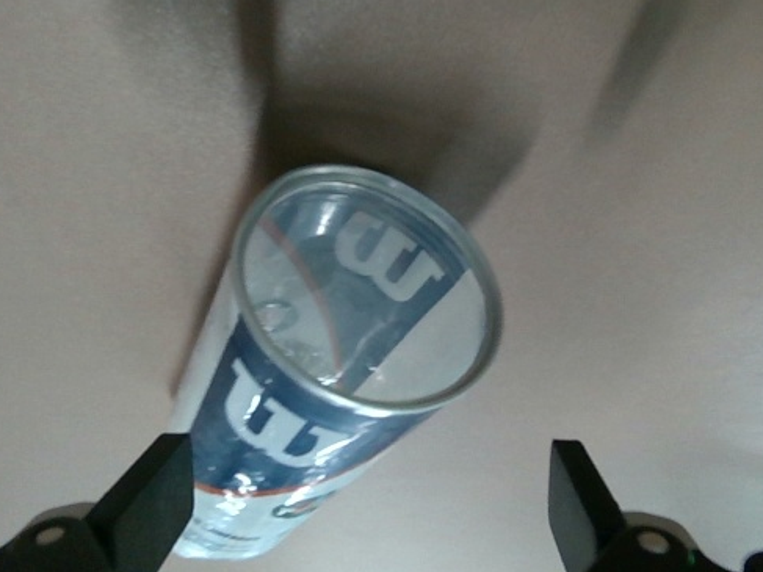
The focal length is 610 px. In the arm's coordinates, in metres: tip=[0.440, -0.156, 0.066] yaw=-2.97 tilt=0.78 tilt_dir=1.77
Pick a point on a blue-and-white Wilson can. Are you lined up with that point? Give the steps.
Blue-and-white Wilson can: pixel (353, 320)
Where the gripper would land if it went straight down: (371, 382)
Offset right in the picture ~ -0.005 m
Offset up in the picture ~ 0.005 m
Picture right, in the arm's axes = (cos(yaw), sin(yaw)) = (cos(-2.97), sin(-2.97)) = (-0.985, -0.171)
Picture up, in the arm's axes = (-sin(yaw), cos(yaw)) = (0.171, -0.985)
Move = offset right * picture right + offset up * picture up = -0.005 * (-0.985, -0.171) + 0.005 * (0.171, -0.985) = (0.006, -0.004) m
New position = tip + move = (0.440, -0.156) + (0.006, -0.004) = (0.446, -0.160) m
Length of the move = sqrt(0.006**2 + (-0.004)**2) = 0.007 m
Lined up (within 0.02 m)? 0.007 < 0.02, so yes
